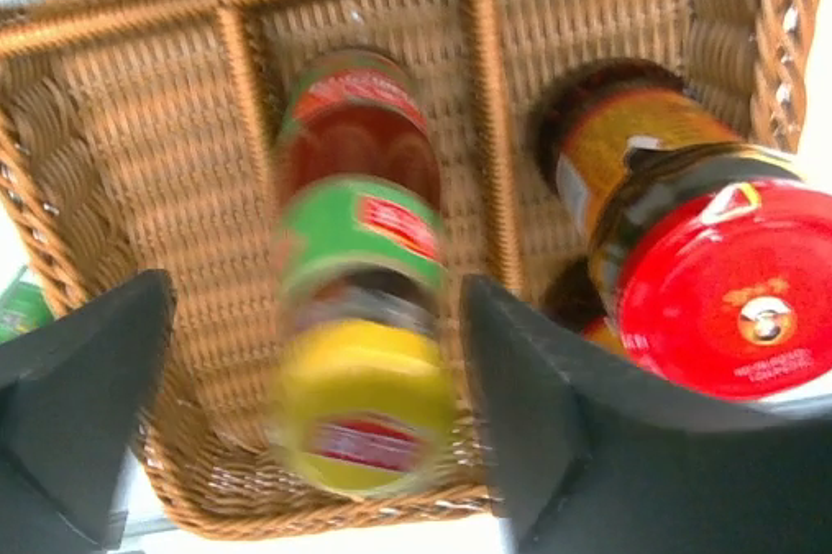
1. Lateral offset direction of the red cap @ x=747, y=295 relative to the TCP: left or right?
right
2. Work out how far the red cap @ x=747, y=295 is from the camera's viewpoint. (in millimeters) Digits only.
158
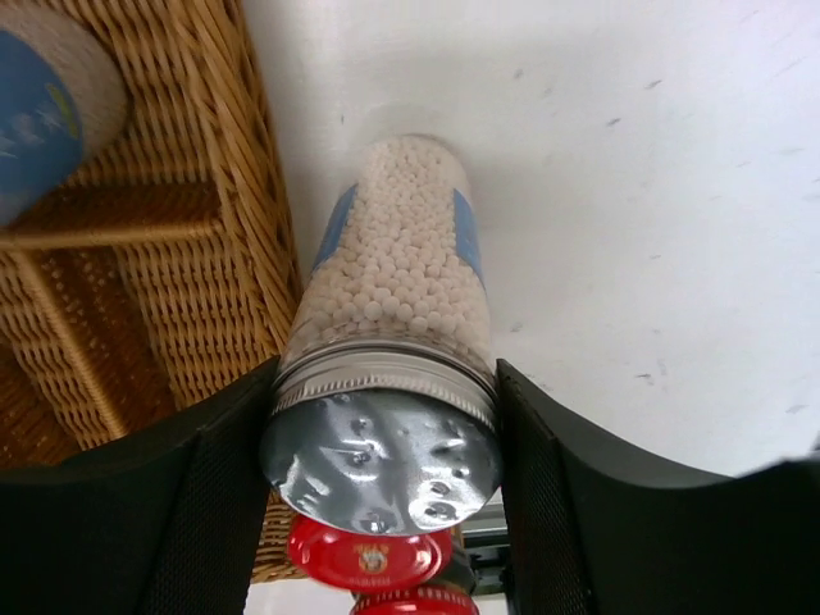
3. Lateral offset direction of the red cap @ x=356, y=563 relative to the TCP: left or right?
left
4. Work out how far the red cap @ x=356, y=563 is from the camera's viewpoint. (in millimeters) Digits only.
201
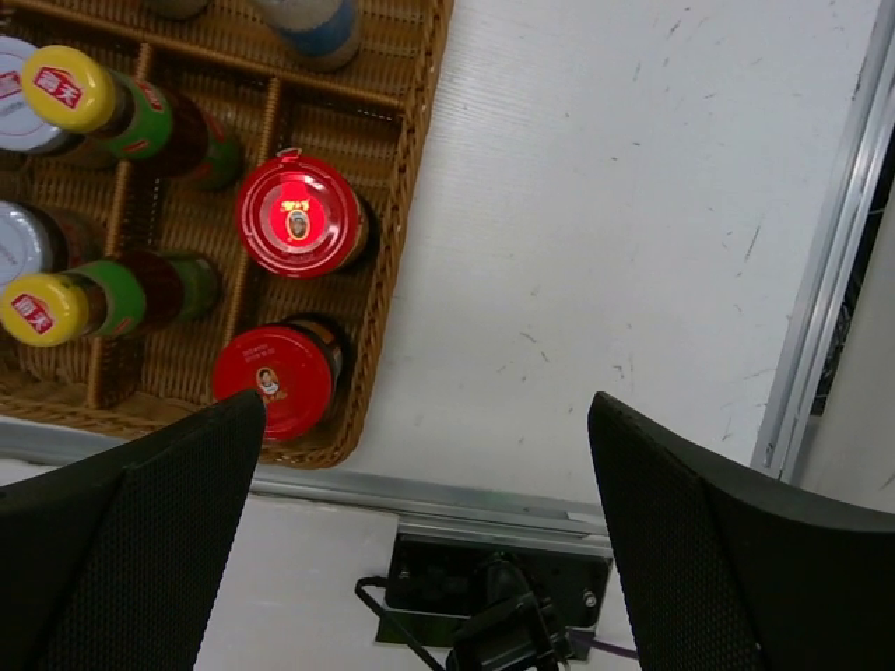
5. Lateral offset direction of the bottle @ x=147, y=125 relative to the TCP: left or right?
left
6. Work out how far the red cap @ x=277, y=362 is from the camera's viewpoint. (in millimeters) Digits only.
308
